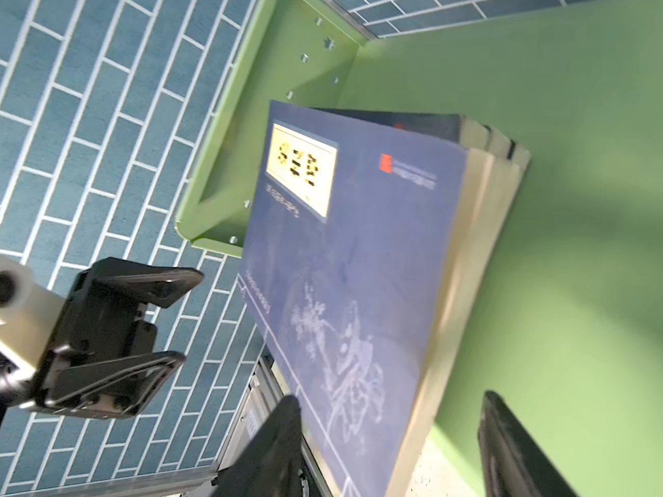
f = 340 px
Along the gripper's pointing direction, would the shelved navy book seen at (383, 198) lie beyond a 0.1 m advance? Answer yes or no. No
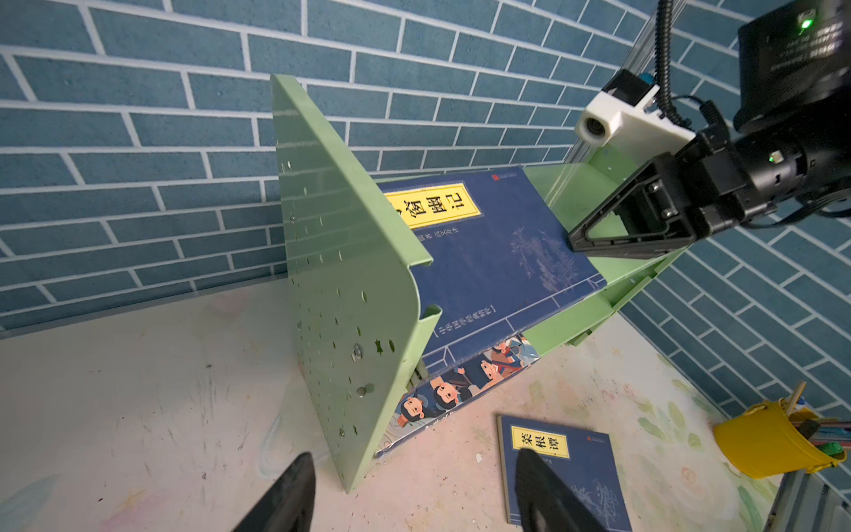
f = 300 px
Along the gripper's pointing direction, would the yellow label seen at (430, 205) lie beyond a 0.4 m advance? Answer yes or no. No
